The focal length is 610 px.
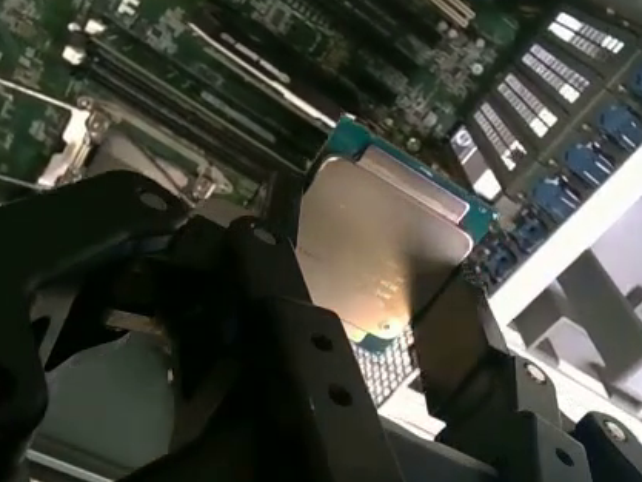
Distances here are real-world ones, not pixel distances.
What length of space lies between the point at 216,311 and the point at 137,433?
29.3 centimetres

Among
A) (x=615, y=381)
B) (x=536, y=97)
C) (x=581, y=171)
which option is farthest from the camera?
(x=615, y=381)

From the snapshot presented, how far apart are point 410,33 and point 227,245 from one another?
0.271 metres

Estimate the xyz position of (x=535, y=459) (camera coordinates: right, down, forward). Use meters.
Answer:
(0.031, 0.032, 0.085)

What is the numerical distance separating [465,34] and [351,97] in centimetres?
7.4

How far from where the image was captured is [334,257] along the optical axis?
0.151m

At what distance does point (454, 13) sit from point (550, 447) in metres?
0.287

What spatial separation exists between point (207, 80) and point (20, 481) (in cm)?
32.2

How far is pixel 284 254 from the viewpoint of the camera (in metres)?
0.112

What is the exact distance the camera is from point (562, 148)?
0.266m

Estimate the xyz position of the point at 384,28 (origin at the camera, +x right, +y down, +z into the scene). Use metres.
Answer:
(0.036, -0.120, 0.347)

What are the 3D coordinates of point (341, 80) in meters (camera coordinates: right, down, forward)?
(0.012, -0.094, 0.362)

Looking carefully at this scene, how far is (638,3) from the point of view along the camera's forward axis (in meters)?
0.228

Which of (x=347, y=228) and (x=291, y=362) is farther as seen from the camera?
(x=347, y=228)

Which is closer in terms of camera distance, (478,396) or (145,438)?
(478,396)

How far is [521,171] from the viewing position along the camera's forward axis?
28.1cm

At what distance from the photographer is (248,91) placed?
14.39 inches

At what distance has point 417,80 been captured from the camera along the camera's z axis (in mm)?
362

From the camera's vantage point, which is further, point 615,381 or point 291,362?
point 615,381

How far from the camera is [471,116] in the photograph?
0.364 m

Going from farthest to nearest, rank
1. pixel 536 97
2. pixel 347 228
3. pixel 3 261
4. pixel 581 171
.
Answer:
pixel 536 97 → pixel 581 171 → pixel 347 228 → pixel 3 261

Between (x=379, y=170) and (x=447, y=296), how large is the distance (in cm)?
3.6

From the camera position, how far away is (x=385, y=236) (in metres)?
0.146
